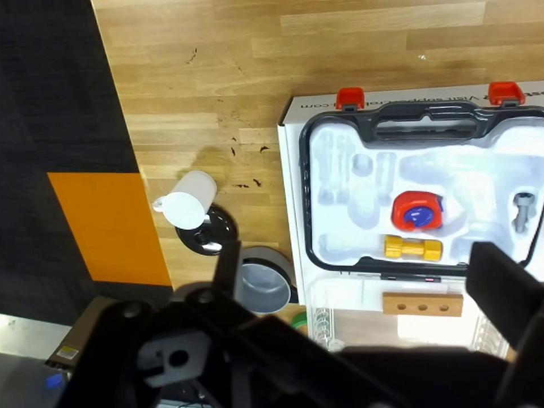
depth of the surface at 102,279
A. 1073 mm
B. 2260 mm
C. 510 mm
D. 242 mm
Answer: B. 2260 mm
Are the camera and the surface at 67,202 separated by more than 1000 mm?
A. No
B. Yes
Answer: B. Yes
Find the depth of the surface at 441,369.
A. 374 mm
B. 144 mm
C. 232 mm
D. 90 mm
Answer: D. 90 mm
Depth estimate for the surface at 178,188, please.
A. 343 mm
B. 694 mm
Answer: B. 694 mm
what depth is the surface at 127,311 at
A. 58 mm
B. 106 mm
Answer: B. 106 mm
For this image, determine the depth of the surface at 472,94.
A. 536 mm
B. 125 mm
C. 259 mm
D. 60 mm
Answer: A. 536 mm
